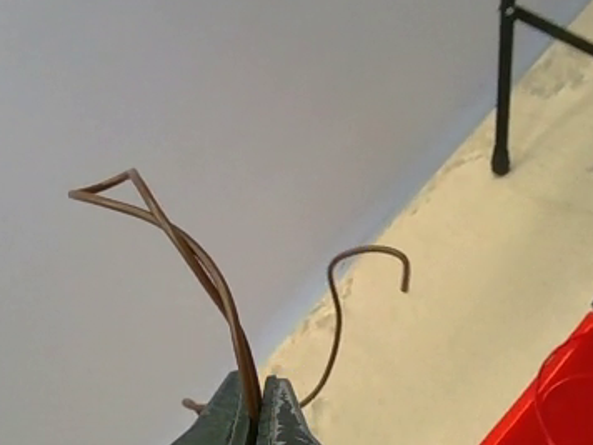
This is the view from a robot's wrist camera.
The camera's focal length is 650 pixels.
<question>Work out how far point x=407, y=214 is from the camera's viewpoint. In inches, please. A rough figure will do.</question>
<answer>28</answer>
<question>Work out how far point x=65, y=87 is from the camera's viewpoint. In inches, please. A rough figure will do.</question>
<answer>22</answer>
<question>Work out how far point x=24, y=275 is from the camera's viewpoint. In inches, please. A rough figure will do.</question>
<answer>22</answer>
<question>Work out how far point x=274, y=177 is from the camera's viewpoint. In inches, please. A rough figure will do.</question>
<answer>26</answer>
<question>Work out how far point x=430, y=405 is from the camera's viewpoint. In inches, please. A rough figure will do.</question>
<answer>20</answer>
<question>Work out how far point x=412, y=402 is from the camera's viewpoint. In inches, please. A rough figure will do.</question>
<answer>20</answer>
